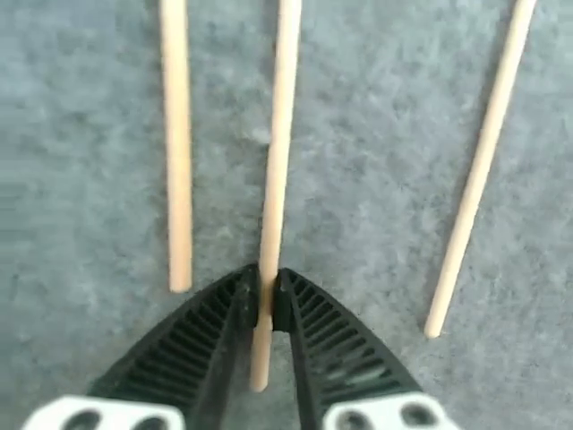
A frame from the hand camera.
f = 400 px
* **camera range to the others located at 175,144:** 12.2 cm
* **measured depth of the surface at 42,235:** 12.2 cm
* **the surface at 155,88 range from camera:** 11.9 cm
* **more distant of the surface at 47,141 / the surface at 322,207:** the surface at 322,207
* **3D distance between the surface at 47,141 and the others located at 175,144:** 3.5 cm
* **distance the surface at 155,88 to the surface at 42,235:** 5.6 cm
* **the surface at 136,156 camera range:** 12.3 cm
